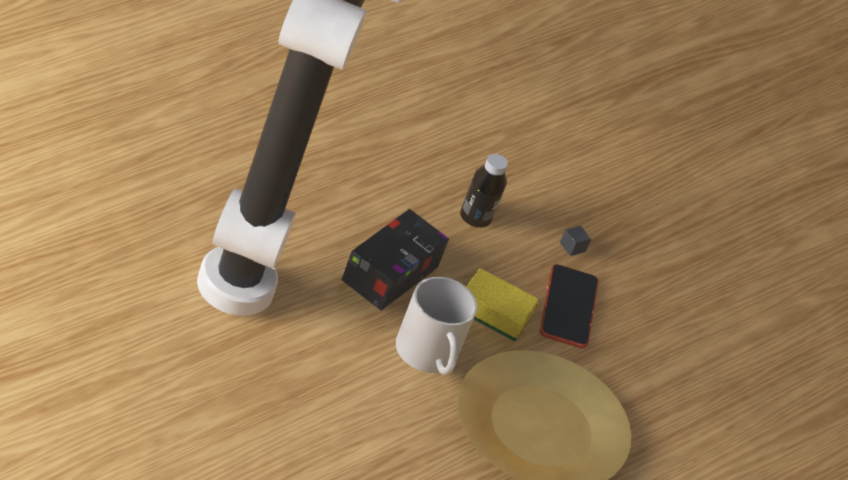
- Report the point-to-point distance between the bottle @ [485, 192] and the mug @ [436, 325]. A rough figure will do. Say it as you would aloud.
- thirty-one centimetres
- Distance of the phone @ [569, 306] relative to pixel [548, 418]? A rough figure will do. Say it as you would aloud.
- twenty-two centimetres
- the depth at the phone @ [569, 306]? A rough figure will do. Say it as you would aloud.
- four hundred four centimetres
- How far would I have to move to get from pixel [464, 118] to the sponge @ [501, 304] in a straight line? A rough figure will do. Say it as you would aloud.
- forty-two centimetres
- what is distance of the mug @ [436, 325] to the camera
A rough figure will do. Say it as you would aloud.
- three hundred eighty-two centimetres
- How far back from the lens is the sponge @ [501, 304]? A rough figure will do. Say it as you would aloud.
- three hundred ninety-six centimetres
- Could you estimate how far the bottle @ [485, 192] is from the camera? A rough figure will do. Say it as you would aloud.
- four hundred seven centimetres
